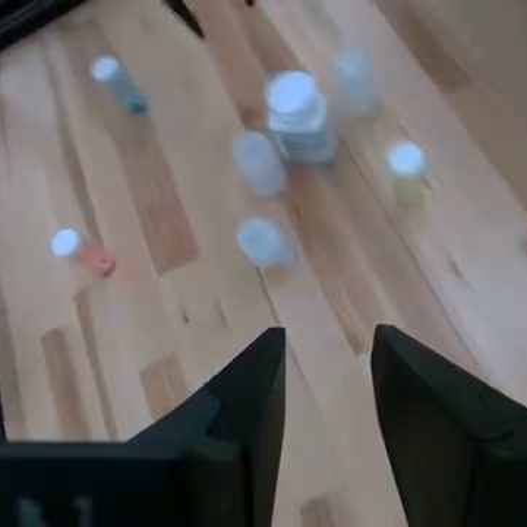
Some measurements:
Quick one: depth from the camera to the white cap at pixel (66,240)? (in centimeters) 40.8 centimeters
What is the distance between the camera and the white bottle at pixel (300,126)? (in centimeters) 38.0 centimeters
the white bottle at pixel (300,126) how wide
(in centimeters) 5.1 centimeters
